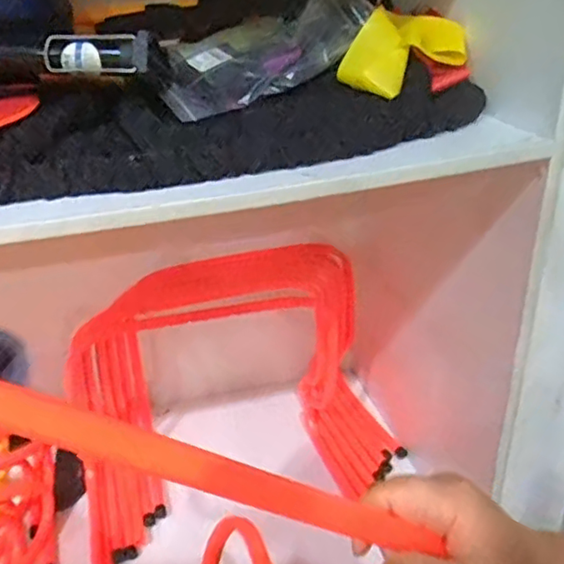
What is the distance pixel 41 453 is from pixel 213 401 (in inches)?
16.59

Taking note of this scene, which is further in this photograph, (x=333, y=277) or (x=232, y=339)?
(x=232, y=339)

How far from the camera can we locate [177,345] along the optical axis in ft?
4.439

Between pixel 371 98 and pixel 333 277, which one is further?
pixel 333 277

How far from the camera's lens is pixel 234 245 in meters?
1.298

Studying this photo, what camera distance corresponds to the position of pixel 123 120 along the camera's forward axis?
0.676 m

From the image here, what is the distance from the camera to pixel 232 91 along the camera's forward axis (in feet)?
2.363

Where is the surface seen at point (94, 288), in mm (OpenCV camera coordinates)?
(-386, 14, 1220)

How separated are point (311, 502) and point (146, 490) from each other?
90.4cm

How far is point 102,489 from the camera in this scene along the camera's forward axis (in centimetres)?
111.2

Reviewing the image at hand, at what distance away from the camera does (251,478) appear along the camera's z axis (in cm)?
30.2

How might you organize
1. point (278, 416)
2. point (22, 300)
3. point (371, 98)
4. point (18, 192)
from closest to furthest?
point (18, 192) → point (371, 98) → point (22, 300) → point (278, 416)

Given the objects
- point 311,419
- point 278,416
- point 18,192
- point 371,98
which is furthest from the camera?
point 278,416

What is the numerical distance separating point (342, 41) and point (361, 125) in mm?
107

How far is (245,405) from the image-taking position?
1450 mm

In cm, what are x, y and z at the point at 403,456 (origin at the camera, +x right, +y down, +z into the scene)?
(24.0, 34.7, 121.6)

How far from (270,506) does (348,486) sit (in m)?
0.902

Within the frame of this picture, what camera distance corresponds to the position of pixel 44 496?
1.064m

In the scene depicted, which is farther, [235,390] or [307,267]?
[235,390]

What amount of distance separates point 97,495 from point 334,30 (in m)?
0.886

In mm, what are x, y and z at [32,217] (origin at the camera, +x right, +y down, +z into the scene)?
(-241, -61, 569)

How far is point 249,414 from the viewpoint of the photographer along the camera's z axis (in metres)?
1.460

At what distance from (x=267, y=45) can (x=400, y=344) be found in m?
0.608
